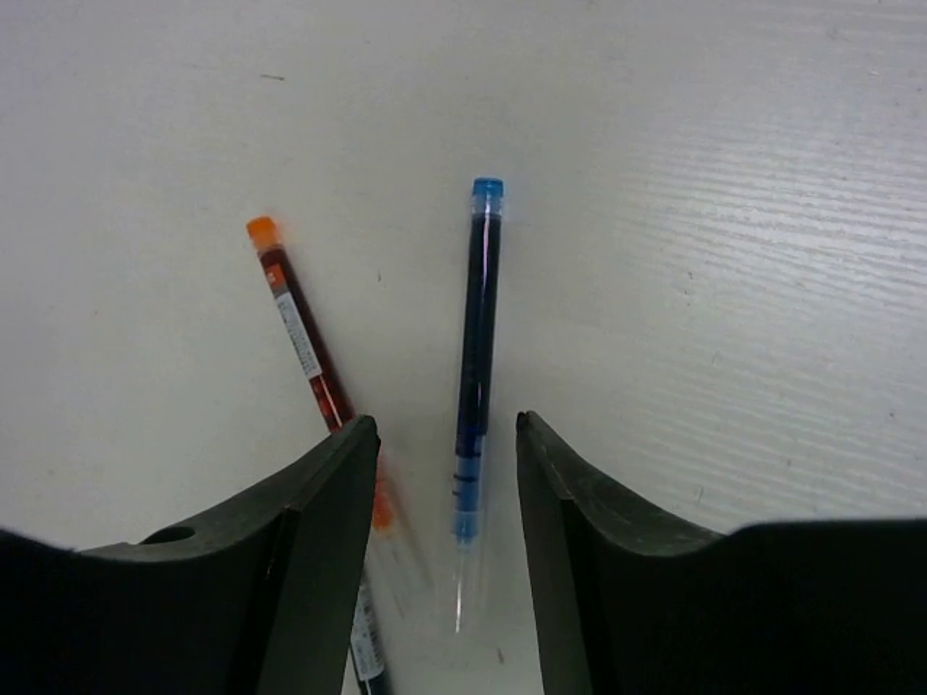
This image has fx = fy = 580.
- If this photo were flipped top-to-bottom, on which side would the orange cap seen at <262, 228> appear, left or right?
- left
- Which direction, right or left, would the orange cap seen at <262, 228> travel in this view if relocated farther from the gripper on the same side?
- left
